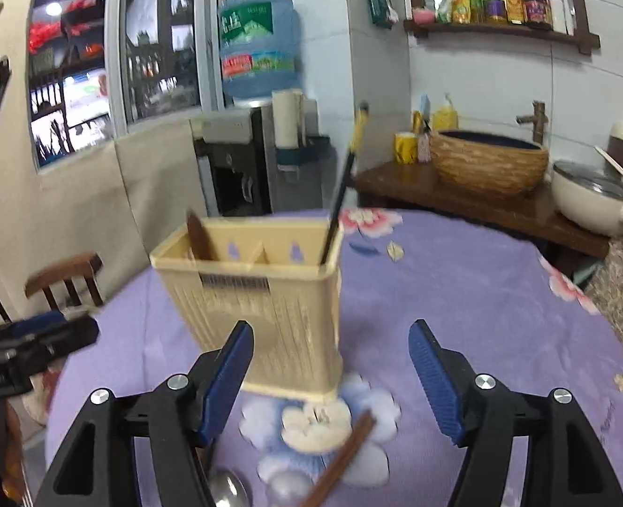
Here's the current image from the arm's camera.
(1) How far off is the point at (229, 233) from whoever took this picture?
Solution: 24.9cm.
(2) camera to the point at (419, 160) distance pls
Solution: 100.4cm.
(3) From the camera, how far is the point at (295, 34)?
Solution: 79.2cm.
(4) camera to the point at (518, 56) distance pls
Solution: 64.2cm.
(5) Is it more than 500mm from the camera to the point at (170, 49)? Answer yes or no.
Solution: Yes.
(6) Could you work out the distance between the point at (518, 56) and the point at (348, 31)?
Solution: 62.4cm.
